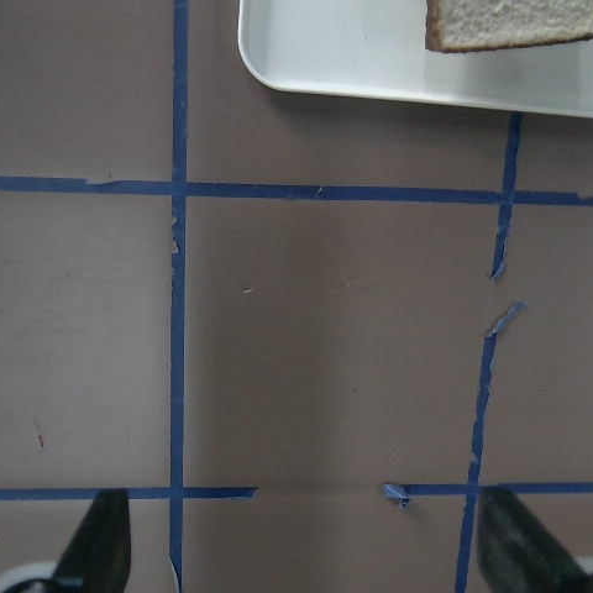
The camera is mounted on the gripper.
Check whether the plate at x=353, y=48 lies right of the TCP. yes
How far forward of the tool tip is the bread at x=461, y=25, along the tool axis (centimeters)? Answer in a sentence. The axial distance from the jaws to the bread at x=461, y=25 is 22.7 cm.
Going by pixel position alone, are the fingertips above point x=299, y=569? Yes.
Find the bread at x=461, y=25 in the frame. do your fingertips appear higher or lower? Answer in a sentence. In the frame, the fingertips appear lower than the bread at x=461, y=25.
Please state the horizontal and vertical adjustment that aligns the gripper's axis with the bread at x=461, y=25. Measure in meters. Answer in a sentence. To center the bread at x=461, y=25 on the tool axis, the gripper moves 0.120 m right and 0.210 m up.
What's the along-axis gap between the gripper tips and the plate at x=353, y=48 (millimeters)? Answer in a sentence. Ignoring sideways offset, the plate at x=353, y=48 is ahead of the fingertips along the approach axis by 290 mm.
